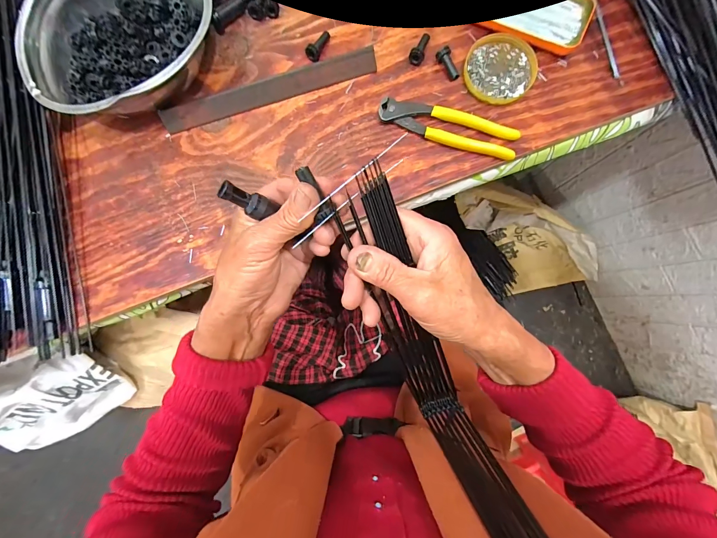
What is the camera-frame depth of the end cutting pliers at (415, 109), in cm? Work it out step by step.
Edge pixels: (378, 113), (515, 152)
Actual span parallel to the image plane ≈ 16.8 cm
Span in the image = √((515 - 378)² + (152 - 113)²) = 142 px
Focal length ≈ 320 px
Depth = focal length · actual span / span in the image = 320 · 16.8 / 142 = 37.9 cm
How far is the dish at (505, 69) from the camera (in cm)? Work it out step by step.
Edge pixels: (462, 69), (538, 69)
Actual span parallel to the image plane ≈ 9.2 cm
Span in the image = 538 - 462 = 76 px
Depth = focal length · actual span / span in the image = 320 · 9.2 / 76 = 38.7 cm
